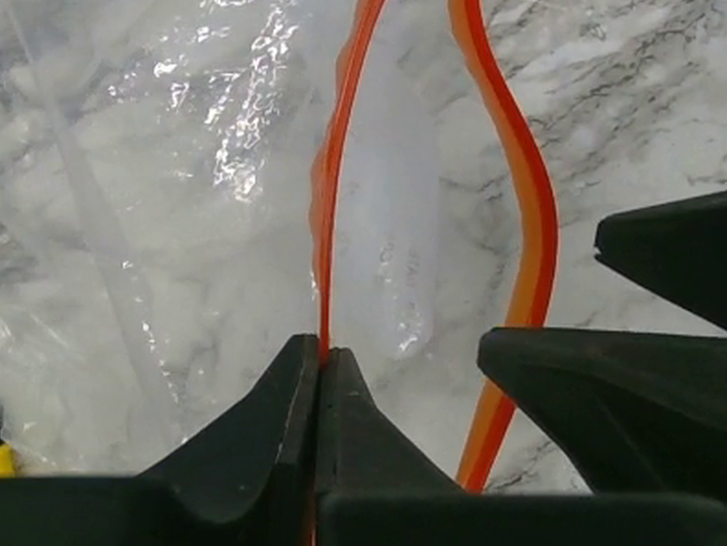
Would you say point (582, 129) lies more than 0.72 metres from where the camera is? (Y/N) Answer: N.
